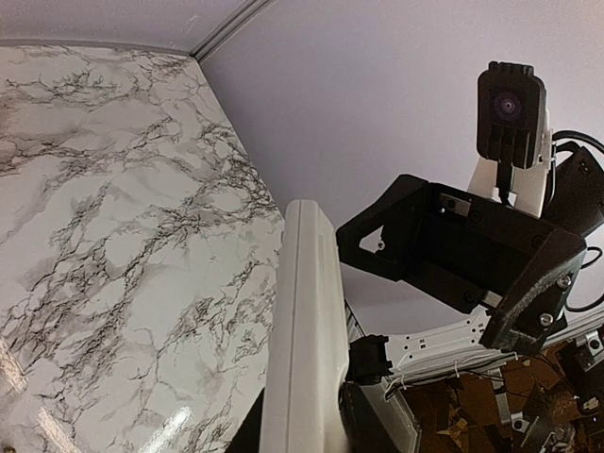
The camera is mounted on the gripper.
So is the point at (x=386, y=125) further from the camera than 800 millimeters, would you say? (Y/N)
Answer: N
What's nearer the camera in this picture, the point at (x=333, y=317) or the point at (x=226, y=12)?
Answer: the point at (x=333, y=317)
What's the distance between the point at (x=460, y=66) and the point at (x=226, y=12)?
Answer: approximately 525 millimeters
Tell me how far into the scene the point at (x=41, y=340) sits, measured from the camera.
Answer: approximately 235 millimeters
